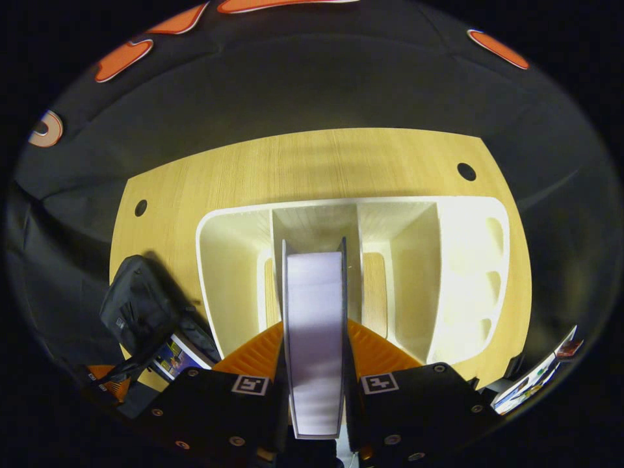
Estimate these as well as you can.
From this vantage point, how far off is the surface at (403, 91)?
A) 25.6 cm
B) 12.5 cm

A) 25.6 cm

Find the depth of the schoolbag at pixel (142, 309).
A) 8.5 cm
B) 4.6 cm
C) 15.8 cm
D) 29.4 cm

D) 29.4 cm

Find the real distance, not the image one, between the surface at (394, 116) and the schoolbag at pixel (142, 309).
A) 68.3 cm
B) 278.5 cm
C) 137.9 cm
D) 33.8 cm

A) 68.3 cm

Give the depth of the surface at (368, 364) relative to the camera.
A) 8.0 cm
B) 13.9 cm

A) 8.0 cm

